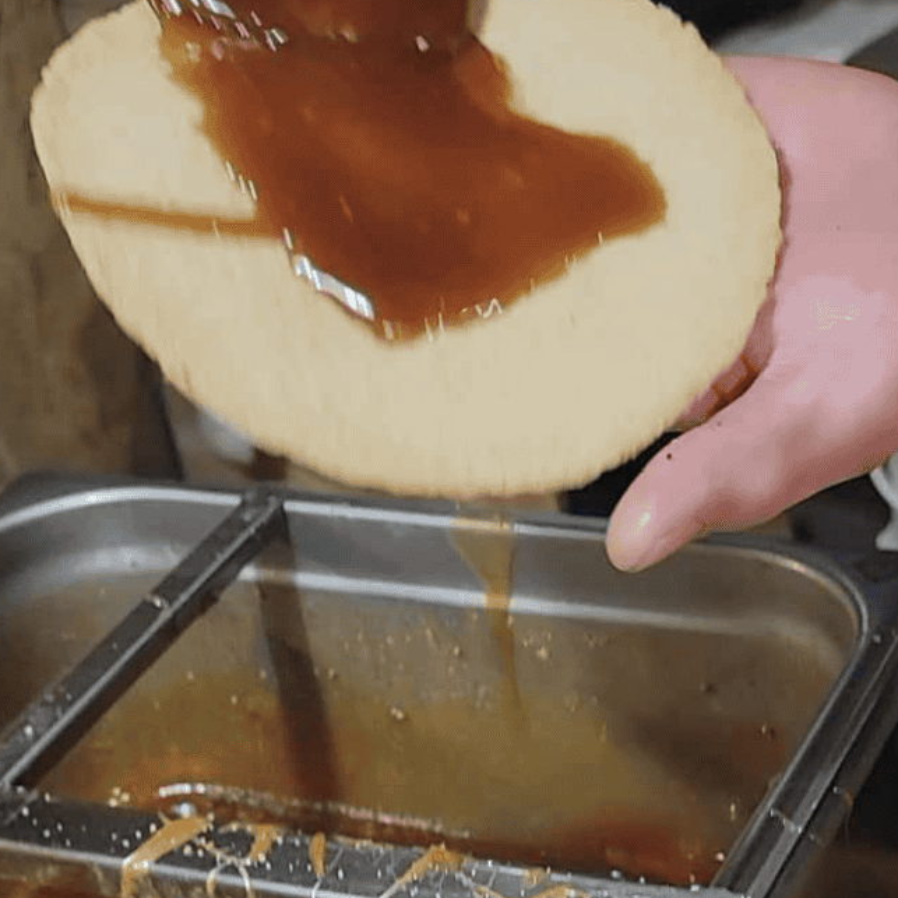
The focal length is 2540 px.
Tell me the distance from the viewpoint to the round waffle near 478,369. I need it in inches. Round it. About 21 inches.
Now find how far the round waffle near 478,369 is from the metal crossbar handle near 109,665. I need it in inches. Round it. About 6 inches.
